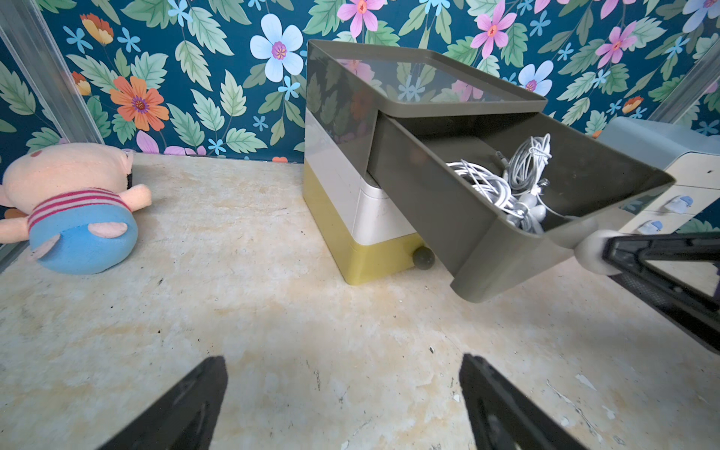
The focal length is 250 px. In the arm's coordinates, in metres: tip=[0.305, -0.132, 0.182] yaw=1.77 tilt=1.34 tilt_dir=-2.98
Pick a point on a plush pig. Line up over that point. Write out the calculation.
Plush pig: pixel (66, 183)
Where the gripper would land: below the image
Error right in the image ≈ -0.298 m
Error up in the image ≈ 0.200 m
Image right, in the arm's axes = (cos(yaw), sin(yaw)) = (cos(1.77), sin(1.77)) = (-0.198, 0.980)
Image up, in the arm's axes = (-sin(yaw), cos(yaw)) = (-0.980, -0.198)
Move = error right × image right + error up × image up = -0.298 × (-0.198, 0.980) + 0.200 × (-0.980, -0.198) = (-0.137, -0.332) m
Goal = tip + move = (0.305, -0.132) + (-0.137, -0.332) = (0.168, -0.464) m
Distance to move = √((-0.137)² + (-0.332)²) = 0.359 m
Lined up before the move (within 0.02 m)? 0.359 ≥ 0.02, so no
